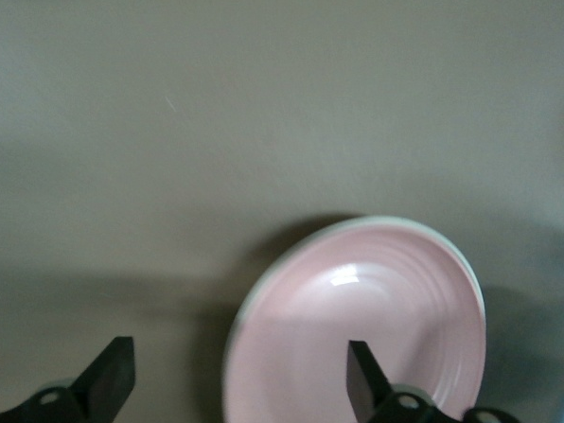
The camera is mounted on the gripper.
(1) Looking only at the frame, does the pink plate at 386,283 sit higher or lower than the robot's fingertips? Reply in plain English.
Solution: The pink plate at 386,283 is higher in the frame.
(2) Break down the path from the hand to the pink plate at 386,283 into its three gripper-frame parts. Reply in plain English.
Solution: Looks like 9.2 cm right, 1.4 cm up and 8.1 cm forward.
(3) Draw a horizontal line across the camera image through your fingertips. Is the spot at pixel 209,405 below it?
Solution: Yes.
